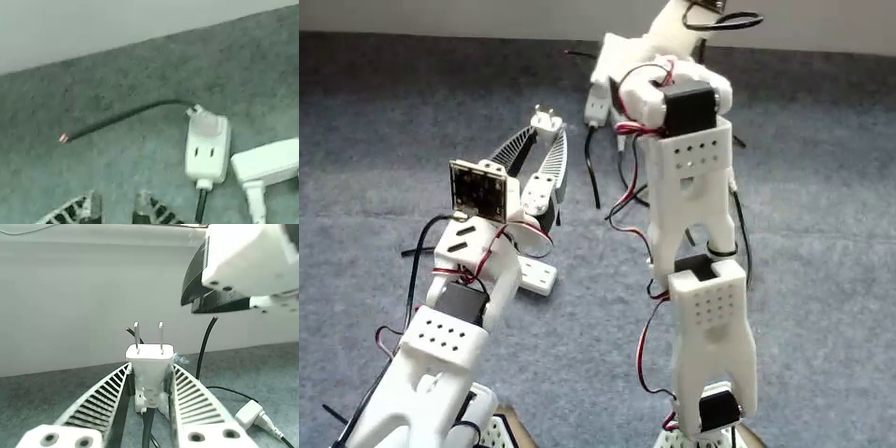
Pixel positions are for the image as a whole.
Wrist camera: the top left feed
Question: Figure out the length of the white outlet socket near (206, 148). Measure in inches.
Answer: The estimate for the length of the white outlet socket near (206, 148) is 2.3 in.

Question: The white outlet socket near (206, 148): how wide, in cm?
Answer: In reality, the white outlet socket near (206, 148) is 3.3 cm wide.

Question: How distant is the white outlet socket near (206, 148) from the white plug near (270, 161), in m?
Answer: The direct distance between the white plug near (270, 161) and the white outlet socket near (206, 148) works out to 0.048 m.

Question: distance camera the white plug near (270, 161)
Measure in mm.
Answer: The distance between the lens and the white plug near (270, 161) is 285 mm.

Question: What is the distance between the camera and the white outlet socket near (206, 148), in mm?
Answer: In this image, the depth of the white outlet socket near (206, 148) is roughly 314 mm.

